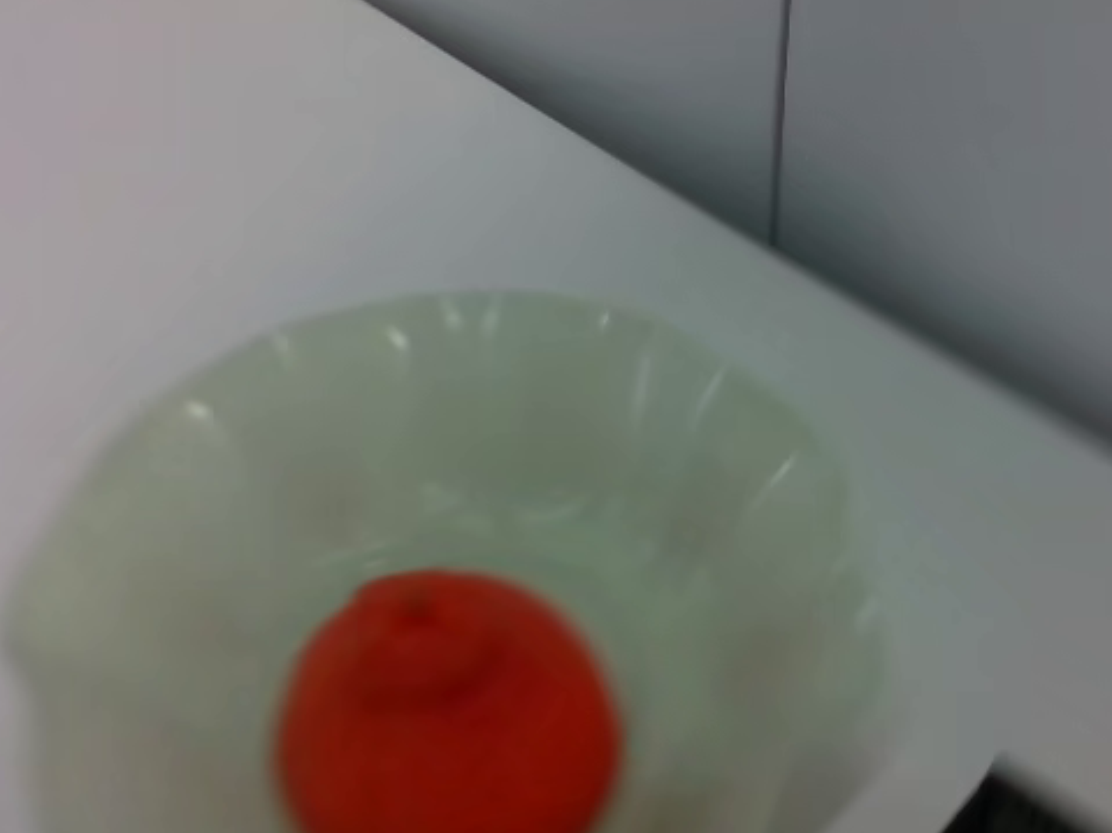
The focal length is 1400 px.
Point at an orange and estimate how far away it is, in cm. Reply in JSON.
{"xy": [449, 736], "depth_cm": 32.8}
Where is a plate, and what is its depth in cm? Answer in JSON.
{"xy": [690, 458], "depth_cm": 42.2}
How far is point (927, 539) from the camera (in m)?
0.442
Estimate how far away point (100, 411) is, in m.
0.476
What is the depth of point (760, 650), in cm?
38.1
